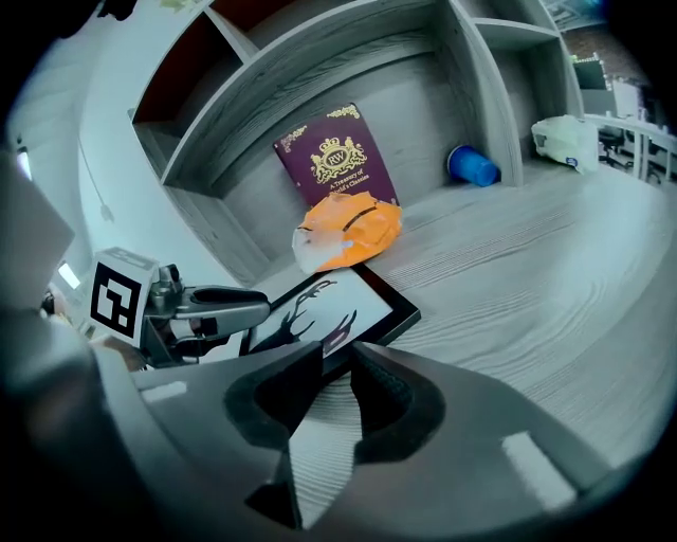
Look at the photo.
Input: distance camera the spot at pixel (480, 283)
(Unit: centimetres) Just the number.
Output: 11.1
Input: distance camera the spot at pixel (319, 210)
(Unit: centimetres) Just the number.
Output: 18.9
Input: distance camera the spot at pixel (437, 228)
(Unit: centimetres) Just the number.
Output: 19.8
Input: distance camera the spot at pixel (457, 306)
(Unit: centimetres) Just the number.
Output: 11.0
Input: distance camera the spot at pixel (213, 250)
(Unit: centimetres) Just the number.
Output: 31.2
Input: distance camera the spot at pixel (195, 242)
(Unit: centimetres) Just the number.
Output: 30.2
